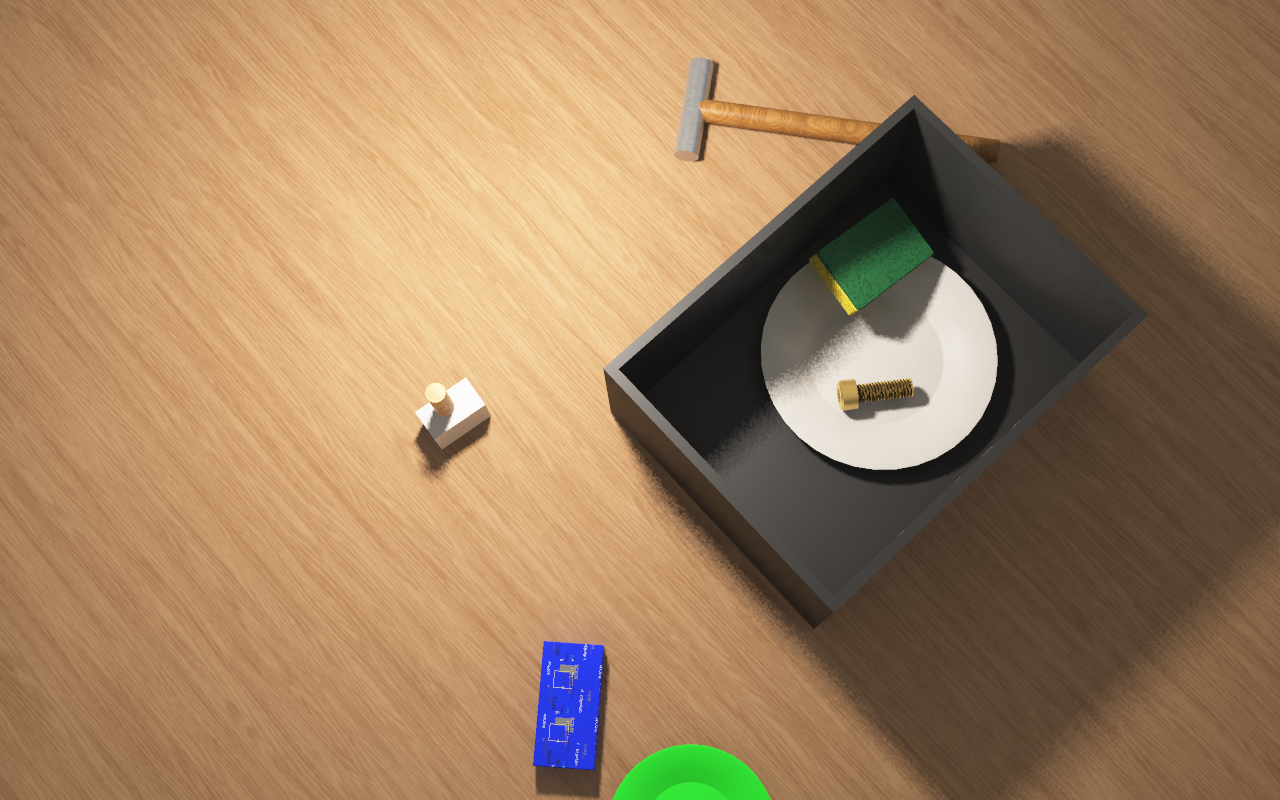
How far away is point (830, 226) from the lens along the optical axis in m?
1.447

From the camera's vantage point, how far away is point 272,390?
4.687ft

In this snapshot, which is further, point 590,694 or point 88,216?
point 88,216

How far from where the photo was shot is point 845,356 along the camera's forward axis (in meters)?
1.418

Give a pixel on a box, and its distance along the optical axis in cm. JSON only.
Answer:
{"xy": [569, 705], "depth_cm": 132.0}

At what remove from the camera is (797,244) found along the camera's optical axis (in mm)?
1397

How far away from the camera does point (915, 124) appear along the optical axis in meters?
1.329

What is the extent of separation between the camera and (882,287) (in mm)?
1374

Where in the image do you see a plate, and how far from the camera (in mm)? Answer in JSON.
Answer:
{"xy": [876, 347], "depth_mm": 1419}

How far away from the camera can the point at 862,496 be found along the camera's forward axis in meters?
1.386

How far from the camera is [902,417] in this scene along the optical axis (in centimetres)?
140.1

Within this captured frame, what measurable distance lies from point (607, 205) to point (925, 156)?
33.8 cm

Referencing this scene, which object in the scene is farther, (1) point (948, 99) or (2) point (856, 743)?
(1) point (948, 99)

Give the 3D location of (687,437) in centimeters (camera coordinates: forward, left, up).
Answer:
(140.4, -4.9, -3.8)

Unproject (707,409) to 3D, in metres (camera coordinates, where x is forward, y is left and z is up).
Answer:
(1.411, -0.069, -0.010)

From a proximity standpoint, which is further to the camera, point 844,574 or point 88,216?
point 88,216

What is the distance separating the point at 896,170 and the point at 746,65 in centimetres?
21.0

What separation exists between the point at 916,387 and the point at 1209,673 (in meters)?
0.396

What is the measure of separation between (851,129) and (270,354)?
65.8cm
